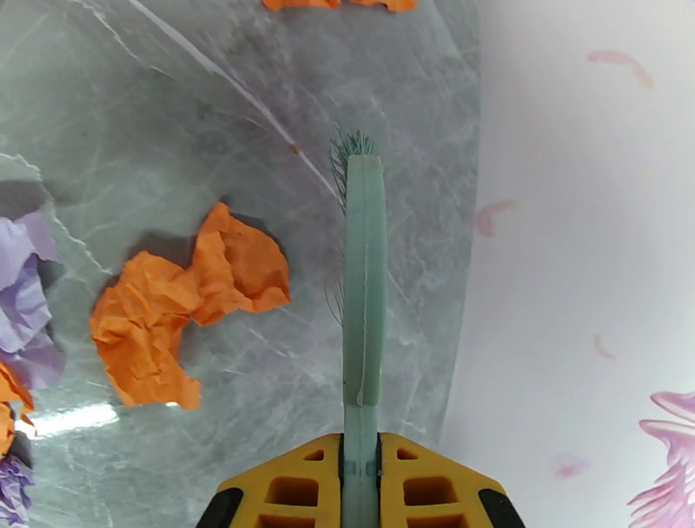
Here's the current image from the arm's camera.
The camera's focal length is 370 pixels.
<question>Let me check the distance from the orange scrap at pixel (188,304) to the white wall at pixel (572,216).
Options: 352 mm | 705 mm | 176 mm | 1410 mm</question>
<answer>352 mm</answer>
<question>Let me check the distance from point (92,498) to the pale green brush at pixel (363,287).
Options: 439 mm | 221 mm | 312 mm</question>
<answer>221 mm</answer>
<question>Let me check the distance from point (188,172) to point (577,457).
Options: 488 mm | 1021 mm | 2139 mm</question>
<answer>488 mm</answer>
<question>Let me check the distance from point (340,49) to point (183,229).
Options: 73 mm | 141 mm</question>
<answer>141 mm</answer>
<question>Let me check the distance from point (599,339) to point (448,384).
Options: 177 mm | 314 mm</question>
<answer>177 mm</answer>
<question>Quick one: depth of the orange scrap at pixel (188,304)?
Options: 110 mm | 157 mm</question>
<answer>157 mm</answer>
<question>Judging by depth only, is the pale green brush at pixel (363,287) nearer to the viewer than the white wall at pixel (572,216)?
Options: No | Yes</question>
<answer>Yes</answer>
